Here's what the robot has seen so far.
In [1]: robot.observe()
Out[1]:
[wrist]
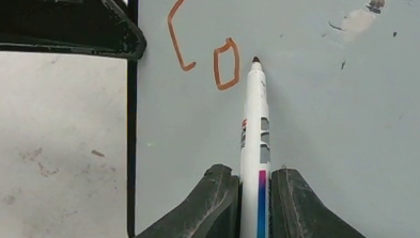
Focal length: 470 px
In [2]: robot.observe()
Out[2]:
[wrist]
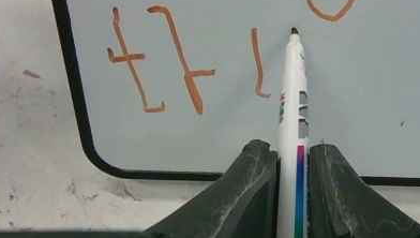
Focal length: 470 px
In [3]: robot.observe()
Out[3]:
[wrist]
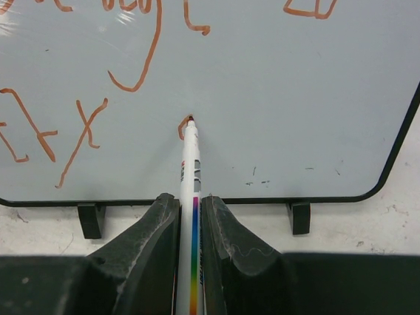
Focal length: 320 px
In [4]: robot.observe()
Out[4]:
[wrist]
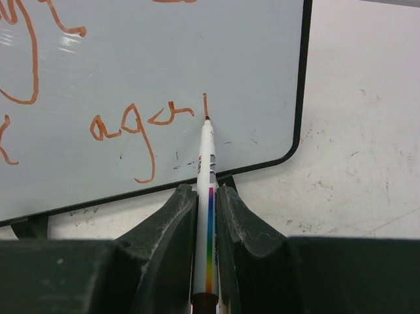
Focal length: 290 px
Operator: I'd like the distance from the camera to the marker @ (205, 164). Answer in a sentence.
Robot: It's about 160 millimeters away.
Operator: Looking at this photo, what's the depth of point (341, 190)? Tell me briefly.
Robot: 254 millimeters from the camera.
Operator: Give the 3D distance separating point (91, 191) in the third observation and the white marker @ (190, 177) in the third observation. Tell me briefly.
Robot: roughly 109 millimeters
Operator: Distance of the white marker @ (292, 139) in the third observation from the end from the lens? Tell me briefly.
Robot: 146 millimeters or so.
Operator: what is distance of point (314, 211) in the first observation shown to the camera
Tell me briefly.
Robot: 98 millimeters.
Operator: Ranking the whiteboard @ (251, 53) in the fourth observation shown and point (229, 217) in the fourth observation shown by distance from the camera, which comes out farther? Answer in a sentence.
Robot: The whiteboard @ (251, 53) in the fourth observation shown is more distant.
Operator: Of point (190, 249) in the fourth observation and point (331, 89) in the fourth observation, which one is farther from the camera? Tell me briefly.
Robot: Point (331, 89) in the fourth observation, I'd say.
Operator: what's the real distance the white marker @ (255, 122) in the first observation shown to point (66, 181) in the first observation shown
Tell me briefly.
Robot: Approximately 252 millimeters.
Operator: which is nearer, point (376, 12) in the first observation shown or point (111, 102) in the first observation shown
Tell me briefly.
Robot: Point (376, 12) in the first observation shown.
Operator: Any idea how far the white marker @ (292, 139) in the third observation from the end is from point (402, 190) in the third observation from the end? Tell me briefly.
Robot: ~143 millimeters
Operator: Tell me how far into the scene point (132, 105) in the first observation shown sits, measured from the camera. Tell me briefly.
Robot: Roughly 266 millimeters from the viewpoint.
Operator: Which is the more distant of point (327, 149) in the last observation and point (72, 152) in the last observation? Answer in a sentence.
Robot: Point (327, 149) in the last observation is farther.
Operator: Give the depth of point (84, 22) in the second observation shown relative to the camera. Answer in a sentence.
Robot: That's 208 millimeters.
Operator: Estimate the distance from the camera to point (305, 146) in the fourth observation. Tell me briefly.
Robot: 276 millimeters or so.
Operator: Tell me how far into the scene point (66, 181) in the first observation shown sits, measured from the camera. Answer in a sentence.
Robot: That's 378 millimeters.
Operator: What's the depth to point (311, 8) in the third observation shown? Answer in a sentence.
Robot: That's 162 millimeters.
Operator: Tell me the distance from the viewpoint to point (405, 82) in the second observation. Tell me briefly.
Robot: 202 millimeters from the camera.
